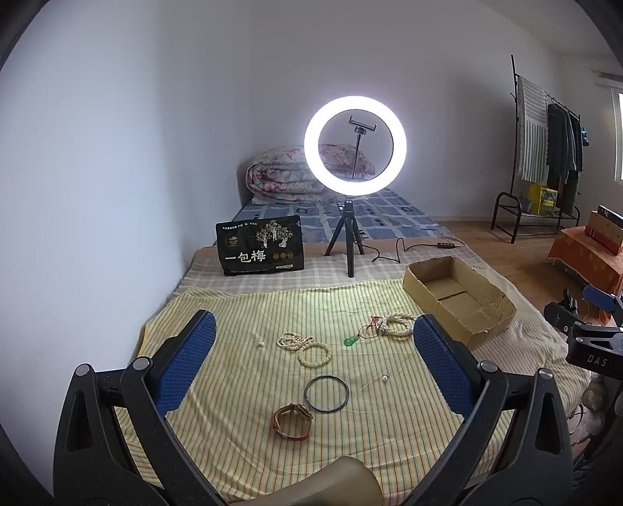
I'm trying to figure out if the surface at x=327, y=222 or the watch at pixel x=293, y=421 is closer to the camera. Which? I'd say the watch at pixel x=293, y=421.
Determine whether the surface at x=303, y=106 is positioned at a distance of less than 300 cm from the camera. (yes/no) Yes
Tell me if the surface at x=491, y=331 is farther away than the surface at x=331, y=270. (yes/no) No
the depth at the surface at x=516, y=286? Maybe 101.1 cm.
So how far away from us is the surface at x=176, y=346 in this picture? Approximately 7.6 cm.
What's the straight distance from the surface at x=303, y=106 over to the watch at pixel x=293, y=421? Roughly 182.5 cm in a straight line.
